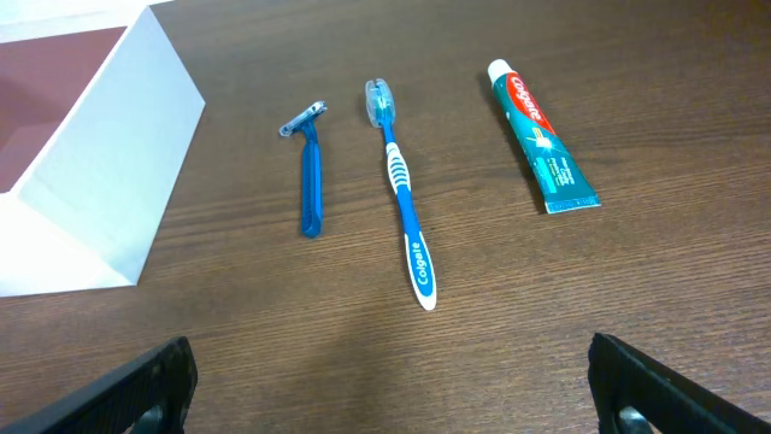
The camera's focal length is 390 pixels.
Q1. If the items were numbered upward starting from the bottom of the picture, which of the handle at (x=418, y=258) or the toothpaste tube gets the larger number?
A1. The toothpaste tube

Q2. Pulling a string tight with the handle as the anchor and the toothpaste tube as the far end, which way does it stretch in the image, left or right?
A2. Right

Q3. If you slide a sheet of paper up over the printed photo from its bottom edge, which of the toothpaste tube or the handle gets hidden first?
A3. The handle

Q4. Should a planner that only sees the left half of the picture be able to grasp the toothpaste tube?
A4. No

